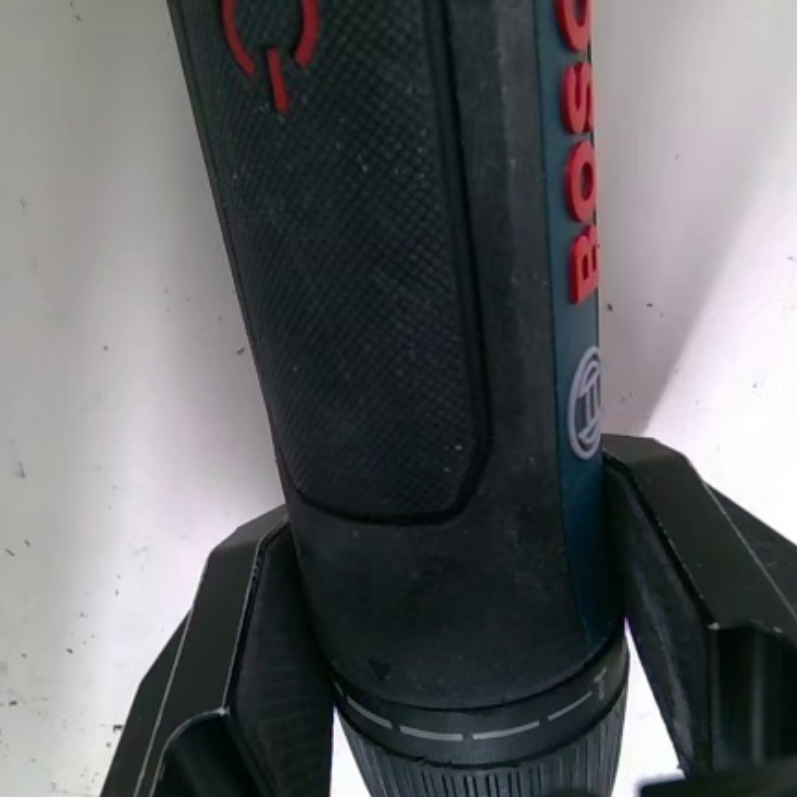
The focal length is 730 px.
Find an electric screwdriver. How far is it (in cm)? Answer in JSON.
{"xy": [399, 149], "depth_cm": 5.7}
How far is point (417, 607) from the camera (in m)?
0.074
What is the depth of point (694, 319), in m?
0.098
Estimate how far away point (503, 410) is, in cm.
6.5
